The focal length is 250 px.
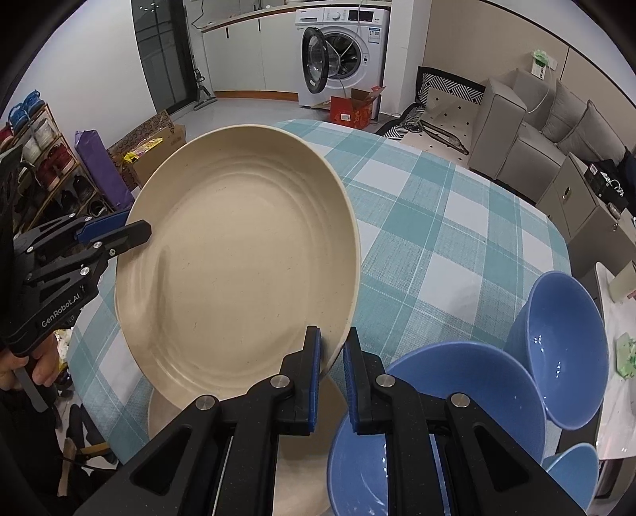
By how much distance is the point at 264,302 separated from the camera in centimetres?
14.8

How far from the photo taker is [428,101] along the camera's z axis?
1480mm

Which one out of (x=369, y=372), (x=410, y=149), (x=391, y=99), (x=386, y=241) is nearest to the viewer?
(x=369, y=372)

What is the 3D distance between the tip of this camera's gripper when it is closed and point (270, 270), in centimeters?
5.8

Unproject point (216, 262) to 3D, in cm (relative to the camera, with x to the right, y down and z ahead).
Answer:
(-7.9, -0.8, 15.8)

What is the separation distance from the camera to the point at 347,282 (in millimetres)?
121

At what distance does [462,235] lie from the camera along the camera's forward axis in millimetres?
309

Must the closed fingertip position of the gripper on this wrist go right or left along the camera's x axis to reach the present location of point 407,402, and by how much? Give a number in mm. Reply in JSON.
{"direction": "right", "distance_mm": 23}

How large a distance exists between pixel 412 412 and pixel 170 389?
0.547ft

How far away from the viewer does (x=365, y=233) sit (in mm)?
307

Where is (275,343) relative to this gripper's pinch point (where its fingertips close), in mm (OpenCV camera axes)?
(-34, 6, 13)

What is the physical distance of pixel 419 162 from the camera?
39.7 cm

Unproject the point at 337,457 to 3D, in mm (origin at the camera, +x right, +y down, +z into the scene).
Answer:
(5, 109, 115)

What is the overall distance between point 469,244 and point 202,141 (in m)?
0.338

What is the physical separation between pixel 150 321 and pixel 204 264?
7.2 centimetres

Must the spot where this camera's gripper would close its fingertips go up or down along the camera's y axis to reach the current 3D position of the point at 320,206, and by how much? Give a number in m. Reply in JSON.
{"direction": "up", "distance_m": 0.076}

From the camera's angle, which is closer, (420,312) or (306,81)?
(420,312)

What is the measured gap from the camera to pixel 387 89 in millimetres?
1188

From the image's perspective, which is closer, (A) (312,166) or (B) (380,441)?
(A) (312,166)

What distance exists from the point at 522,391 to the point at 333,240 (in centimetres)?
18.5

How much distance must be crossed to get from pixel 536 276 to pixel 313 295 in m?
0.355

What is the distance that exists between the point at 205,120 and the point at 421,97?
5.951 ft

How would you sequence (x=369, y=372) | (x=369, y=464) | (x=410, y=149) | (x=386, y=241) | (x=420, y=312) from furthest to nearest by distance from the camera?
1. (x=410, y=149)
2. (x=386, y=241)
3. (x=420, y=312)
4. (x=369, y=464)
5. (x=369, y=372)

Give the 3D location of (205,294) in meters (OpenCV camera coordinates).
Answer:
(-0.088, 0.014, 0.157)

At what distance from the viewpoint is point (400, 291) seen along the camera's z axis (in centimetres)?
26.5

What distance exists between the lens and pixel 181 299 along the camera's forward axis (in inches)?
6.27

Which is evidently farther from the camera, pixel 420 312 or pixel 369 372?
pixel 420 312
